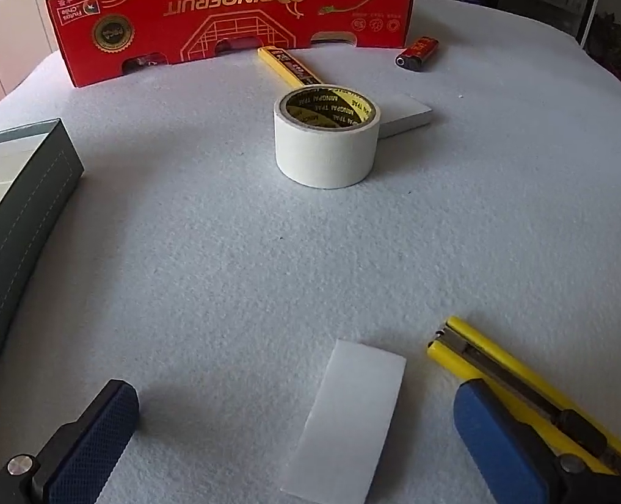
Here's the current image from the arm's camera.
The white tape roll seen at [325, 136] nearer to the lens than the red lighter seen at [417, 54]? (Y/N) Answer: Y.
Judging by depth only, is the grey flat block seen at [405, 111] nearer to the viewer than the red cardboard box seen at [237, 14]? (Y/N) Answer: Y.
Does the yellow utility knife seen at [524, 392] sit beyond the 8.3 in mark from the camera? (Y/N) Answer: N.
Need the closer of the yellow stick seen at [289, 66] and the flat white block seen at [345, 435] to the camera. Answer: The flat white block.
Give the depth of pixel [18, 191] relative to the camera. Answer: 4.8 in.
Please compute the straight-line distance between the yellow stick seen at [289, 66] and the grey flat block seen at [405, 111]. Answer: 3.5 in.
